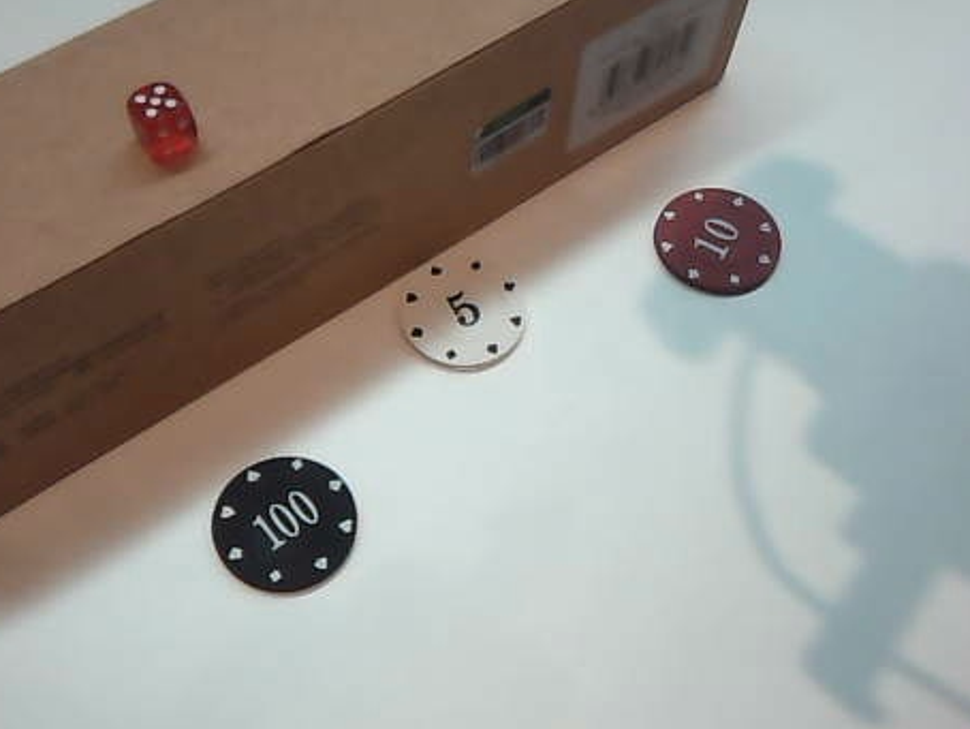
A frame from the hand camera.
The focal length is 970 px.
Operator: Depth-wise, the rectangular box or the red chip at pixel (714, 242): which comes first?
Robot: The rectangular box
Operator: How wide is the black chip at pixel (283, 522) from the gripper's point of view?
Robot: About 3.9 centimetres
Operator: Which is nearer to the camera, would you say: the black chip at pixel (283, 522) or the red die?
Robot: The red die
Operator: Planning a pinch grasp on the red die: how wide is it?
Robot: About 1.4 centimetres
